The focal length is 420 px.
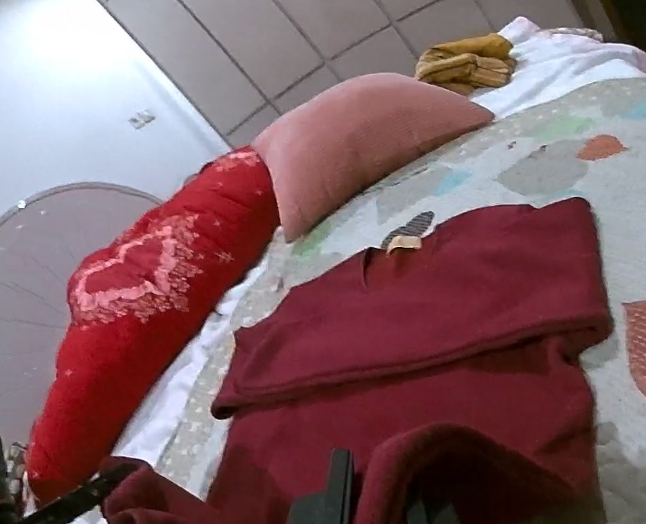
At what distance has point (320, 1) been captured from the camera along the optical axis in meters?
1.883

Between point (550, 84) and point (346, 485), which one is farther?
point (550, 84)

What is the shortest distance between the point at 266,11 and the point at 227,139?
2.885 ft

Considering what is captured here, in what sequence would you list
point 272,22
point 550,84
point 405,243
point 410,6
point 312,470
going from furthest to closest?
point 272,22 > point 410,6 > point 550,84 > point 405,243 > point 312,470

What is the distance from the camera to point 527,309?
0.863 feet

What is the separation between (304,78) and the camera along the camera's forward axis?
7.221ft

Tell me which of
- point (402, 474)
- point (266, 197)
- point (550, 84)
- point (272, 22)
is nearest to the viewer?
point (402, 474)

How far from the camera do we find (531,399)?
0.226m

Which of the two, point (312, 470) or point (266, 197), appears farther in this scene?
point (266, 197)

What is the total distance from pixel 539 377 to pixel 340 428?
0.532 ft

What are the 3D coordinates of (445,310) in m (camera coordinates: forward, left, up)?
(0.325, -0.099, -0.037)

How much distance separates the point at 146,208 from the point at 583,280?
1.979m

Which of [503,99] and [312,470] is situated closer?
[312,470]

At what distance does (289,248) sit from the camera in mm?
741

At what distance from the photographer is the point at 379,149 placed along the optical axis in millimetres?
680

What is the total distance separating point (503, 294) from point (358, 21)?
2.072 metres

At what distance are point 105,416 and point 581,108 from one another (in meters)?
0.891

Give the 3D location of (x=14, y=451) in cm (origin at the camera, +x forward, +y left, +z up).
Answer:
(90.7, 95.2, -48.9)

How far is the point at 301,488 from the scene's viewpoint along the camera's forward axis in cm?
28.6

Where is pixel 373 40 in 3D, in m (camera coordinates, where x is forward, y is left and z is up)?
(1.962, -0.230, 1.182)

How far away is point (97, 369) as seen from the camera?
0.624 metres

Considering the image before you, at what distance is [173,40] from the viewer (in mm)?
2175

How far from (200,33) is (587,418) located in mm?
2578
